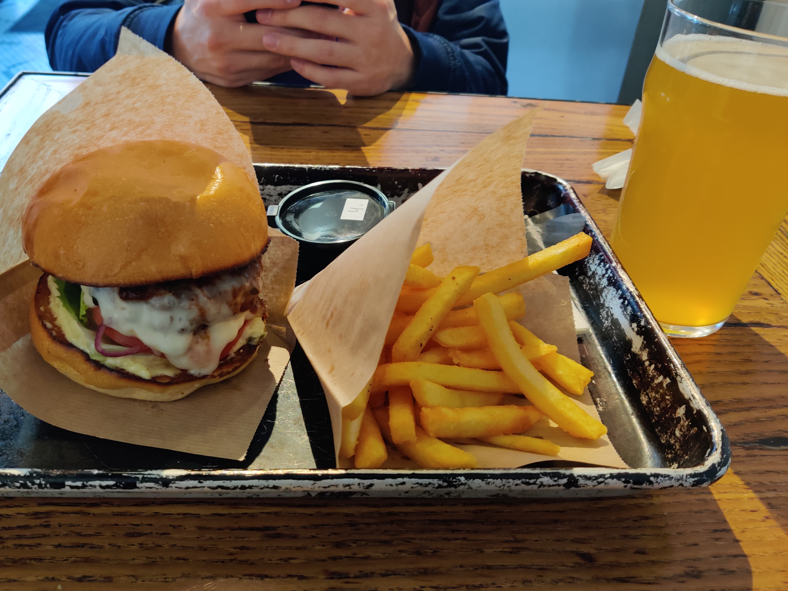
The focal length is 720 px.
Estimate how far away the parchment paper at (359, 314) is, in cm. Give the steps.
Endpoints: (534, 110), (337, 452)
Real size ≈ 17.1 cm
Apparent size = sqrt((534 - 337)^2 + (452 - 110)^2) = 395 px
Distance = focal length * real size / apparent size = 720 * 17.1 / 395 = 31.2 cm
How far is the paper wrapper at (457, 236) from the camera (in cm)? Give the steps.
Endpoints: (537, 109), (337, 452)
Real size ≈ 17.2 cm
Apparent size = sqrt((537 - 337)^2 + (452 - 109)^2) = 397 px
Distance = focal length * real size / apparent size = 720 * 17.2 / 397 = 31.2 cm
